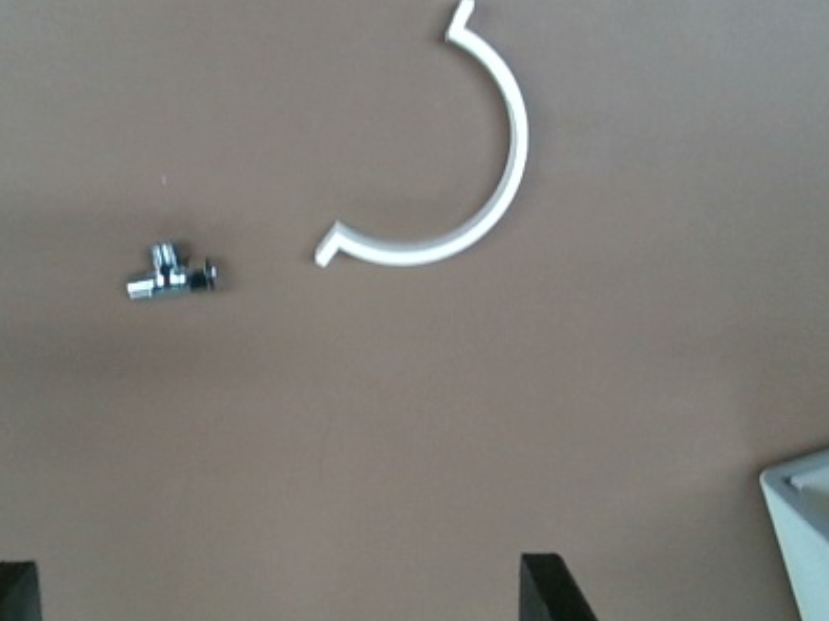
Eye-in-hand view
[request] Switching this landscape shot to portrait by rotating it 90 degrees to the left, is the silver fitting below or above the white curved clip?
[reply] below
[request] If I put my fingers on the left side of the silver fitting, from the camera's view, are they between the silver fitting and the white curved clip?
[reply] no
